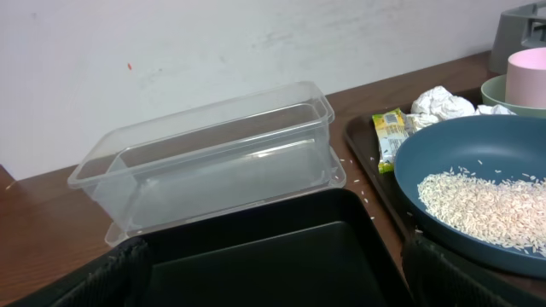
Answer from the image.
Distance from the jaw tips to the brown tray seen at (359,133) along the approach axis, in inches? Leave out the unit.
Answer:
14.0
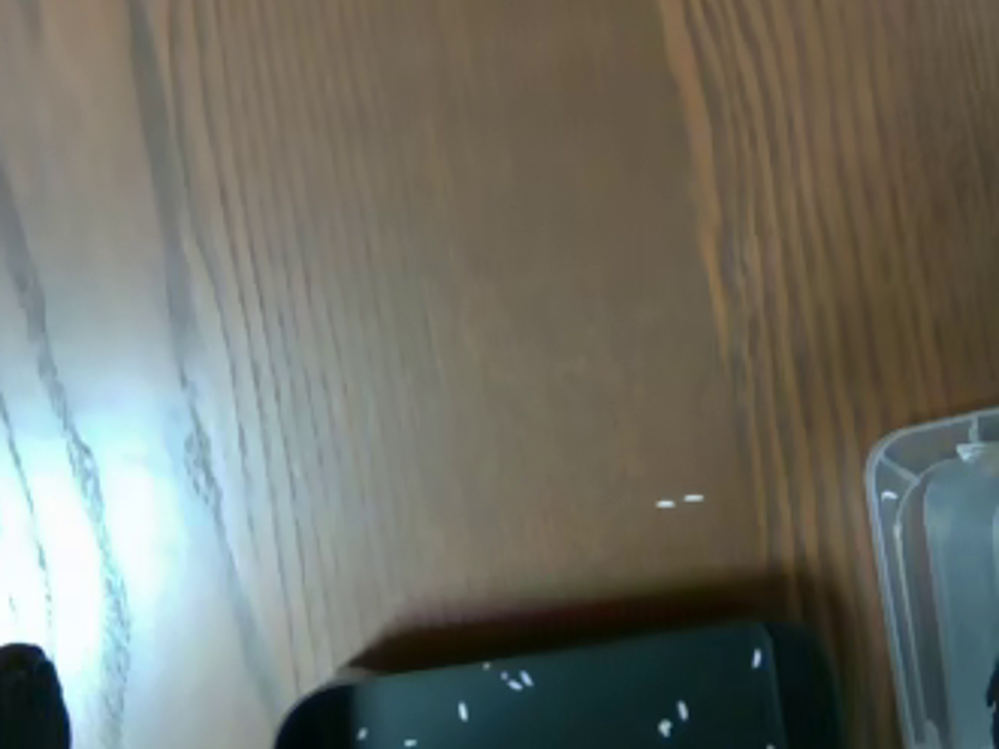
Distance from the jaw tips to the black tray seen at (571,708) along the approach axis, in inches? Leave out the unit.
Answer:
7.7
